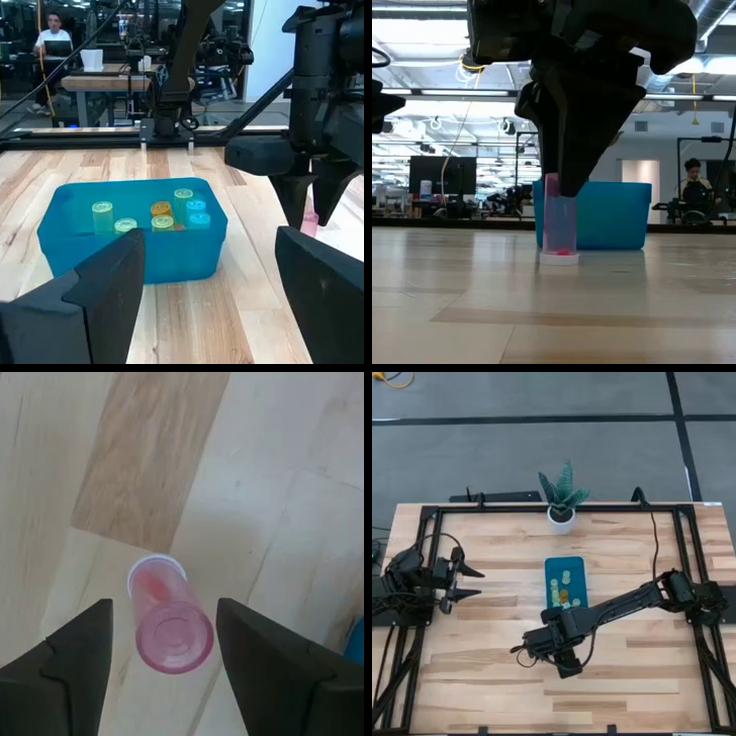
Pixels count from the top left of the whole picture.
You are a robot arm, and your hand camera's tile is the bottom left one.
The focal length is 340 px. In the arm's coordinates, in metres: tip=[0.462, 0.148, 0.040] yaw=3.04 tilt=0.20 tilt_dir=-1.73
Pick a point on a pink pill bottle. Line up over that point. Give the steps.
Pink pill bottle: pixel (170, 628)
Where the gripper would land: (168, 611)
Error right in the picture ≈ -0.001 m
Error up in the picture ≈ 0.001 m
Picture right, in the arm's axes = (cos(yaw), sin(yaw)) = (cos(3.04), sin(3.04)) = (-0.995, 0.101)
Picture up, in the arm's axes = (-sin(yaw), cos(yaw)) = (-0.101, -0.995)
Move = error right × picture right + error up × picture up = -0.001 × (-0.995, 0.101) + 0.001 × (-0.101, -0.995) = (0.001, -0.001) m
New position = tip + move = (0.462, 0.148) + (0.001, -0.001) = (0.463, 0.147) m
Distance to move = √(0.001² + (-0.001)²) = 0.001 m
Lined up already (within 0.02 m)? 0.001 < 0.02, so yes
